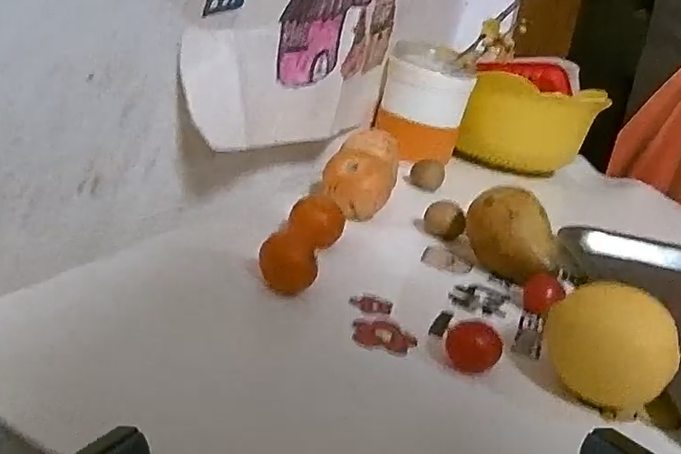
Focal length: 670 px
Would a gripper entering from the right border of the photo reach the red tomato at (471,343) sooner than one entering from the left border?
yes
If the hand sits mid-frame, which side of it, right or left, has less room to spare because of the red tomato at (471,343)?
right
